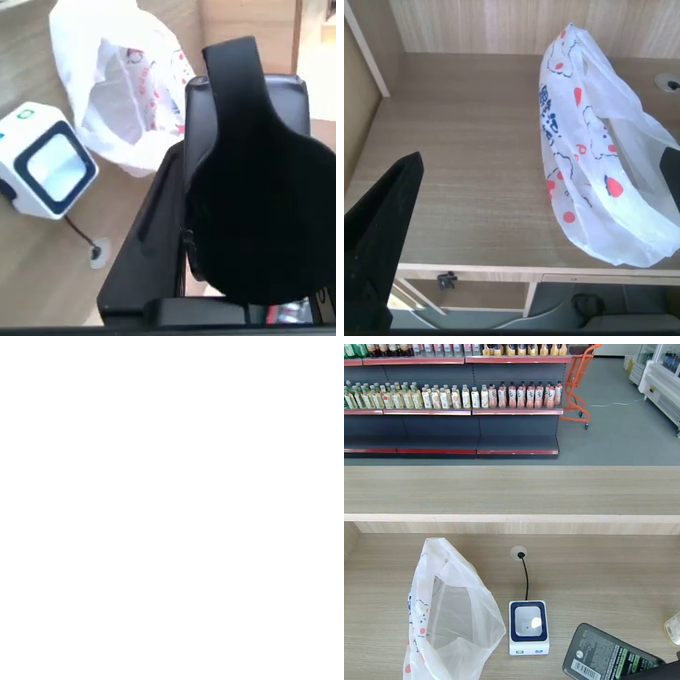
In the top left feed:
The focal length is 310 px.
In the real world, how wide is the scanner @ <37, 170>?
103 millimeters
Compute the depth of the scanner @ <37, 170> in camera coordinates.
344 millimeters
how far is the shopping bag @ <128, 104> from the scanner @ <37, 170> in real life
271 millimeters
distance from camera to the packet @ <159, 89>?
533 millimeters
